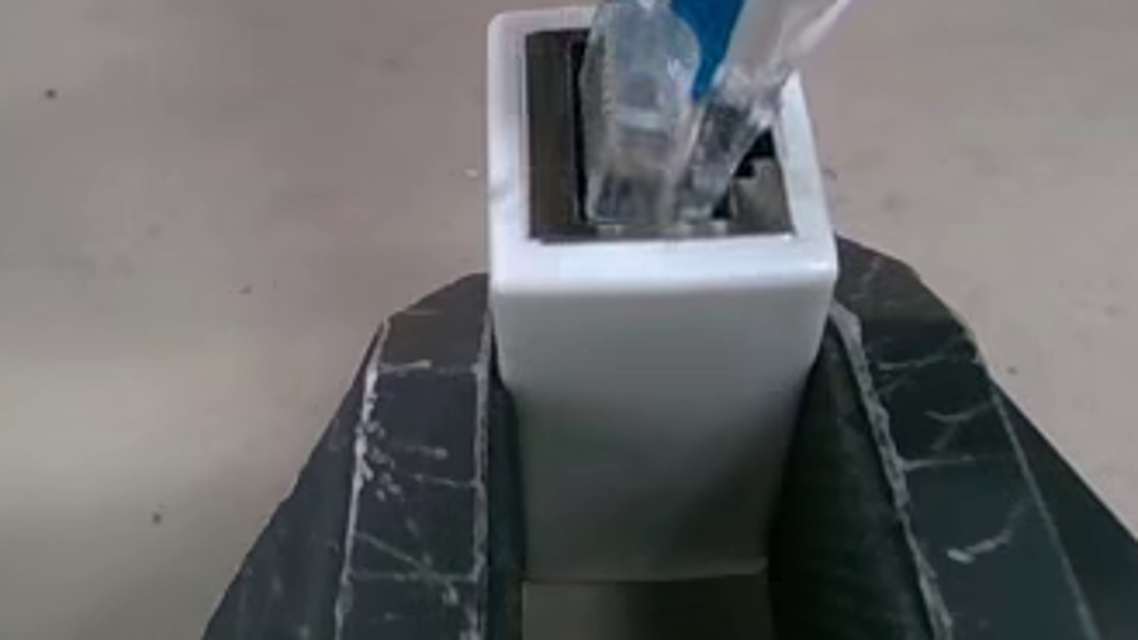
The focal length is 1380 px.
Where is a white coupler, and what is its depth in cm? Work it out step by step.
Position in the image: (652, 382)
Edge pixels: (489, 297), (831, 288)
Size in pixels = √((831 − 489)² + (297 − 288)²) = 342 px
Real size ≈ 1.8 cm
Distance = focal length × real size ÷ size in pixels = 1380 × 1.8 ÷ 342 = 7.3 cm
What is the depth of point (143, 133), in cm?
11.5
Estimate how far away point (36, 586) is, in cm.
9.2
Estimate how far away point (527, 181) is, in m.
0.077
